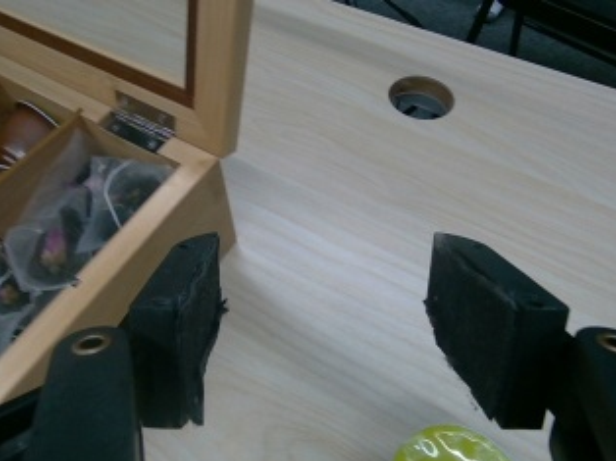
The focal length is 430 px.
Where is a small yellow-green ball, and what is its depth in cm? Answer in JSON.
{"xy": [450, 448], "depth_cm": 16.7}
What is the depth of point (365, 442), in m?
0.20
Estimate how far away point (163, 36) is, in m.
0.37
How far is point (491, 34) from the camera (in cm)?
140.4
